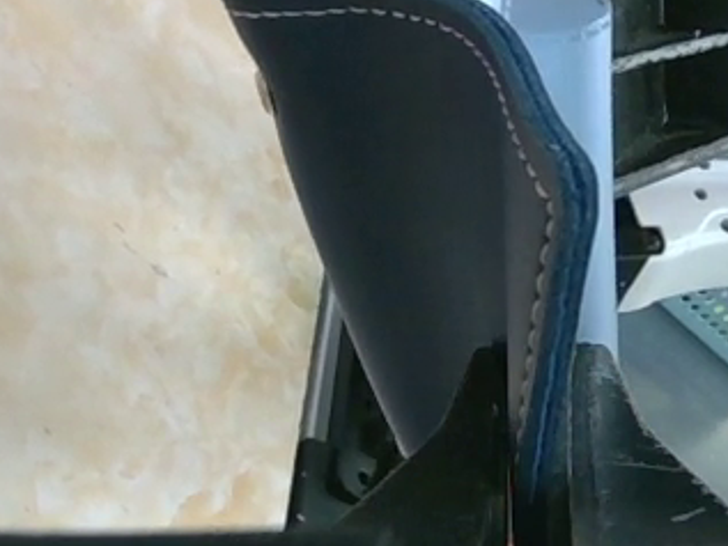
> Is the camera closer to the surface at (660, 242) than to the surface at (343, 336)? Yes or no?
Yes
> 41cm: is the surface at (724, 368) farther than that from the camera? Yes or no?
Yes
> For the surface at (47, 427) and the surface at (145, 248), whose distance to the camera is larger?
surface at (145, 248)
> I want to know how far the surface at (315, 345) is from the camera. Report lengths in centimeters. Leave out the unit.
48.7
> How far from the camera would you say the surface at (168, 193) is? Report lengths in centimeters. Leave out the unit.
46.5
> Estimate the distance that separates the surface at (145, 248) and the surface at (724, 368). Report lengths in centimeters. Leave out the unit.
58.8
